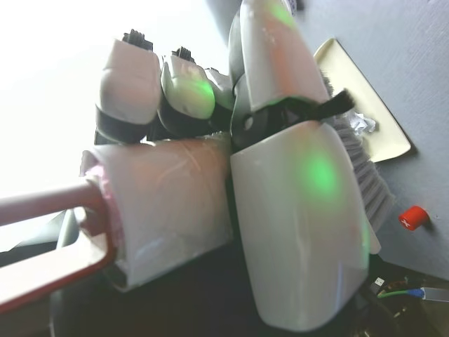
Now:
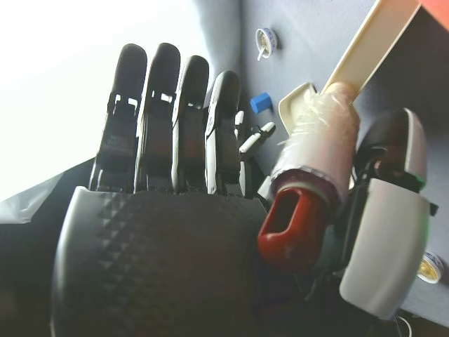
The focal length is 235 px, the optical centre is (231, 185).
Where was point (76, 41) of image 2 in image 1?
[84, 48]
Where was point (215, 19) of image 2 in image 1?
out of view
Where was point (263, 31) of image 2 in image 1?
out of view
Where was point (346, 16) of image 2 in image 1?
out of view
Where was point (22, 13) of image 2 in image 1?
[27, 29]
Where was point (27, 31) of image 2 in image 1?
[36, 47]
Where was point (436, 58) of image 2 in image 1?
out of view
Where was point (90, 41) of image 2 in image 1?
[97, 45]
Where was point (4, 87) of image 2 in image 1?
[26, 108]
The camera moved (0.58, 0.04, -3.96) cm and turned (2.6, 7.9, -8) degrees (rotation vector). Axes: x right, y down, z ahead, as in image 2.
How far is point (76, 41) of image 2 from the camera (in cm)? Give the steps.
Match in image 1: (84, 48)
Lens distortion: too large to triangulate
Depth by eye ≈ 42.7 cm
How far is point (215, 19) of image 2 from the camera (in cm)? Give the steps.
Match in image 1: out of view, so can't triangulate
Depth by eye ≈ 50.1 cm
